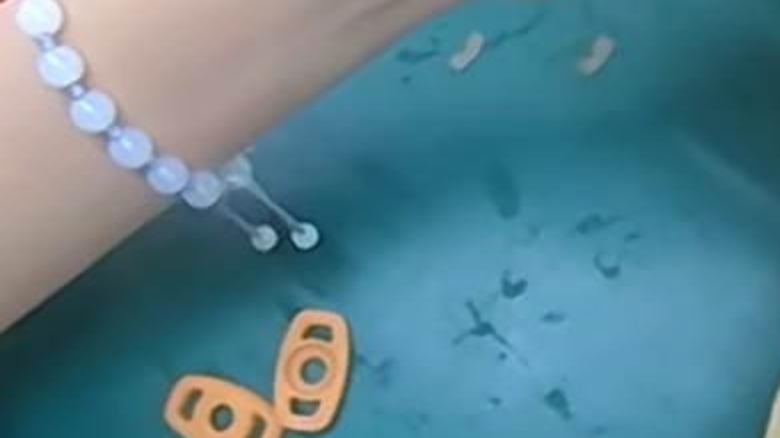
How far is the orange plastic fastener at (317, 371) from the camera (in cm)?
32.6
